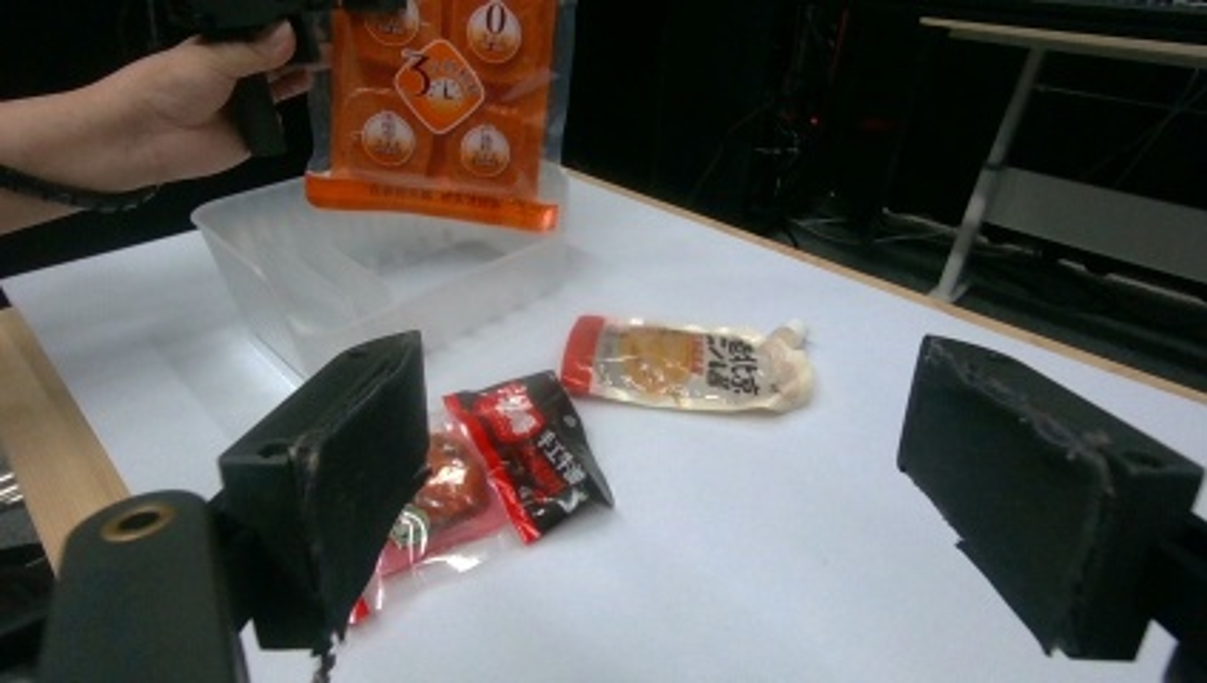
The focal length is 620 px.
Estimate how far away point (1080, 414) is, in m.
0.069
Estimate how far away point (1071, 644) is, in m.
0.066
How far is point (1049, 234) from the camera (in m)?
1.547
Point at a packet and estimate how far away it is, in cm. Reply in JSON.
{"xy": [639, 362], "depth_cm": 40.1}
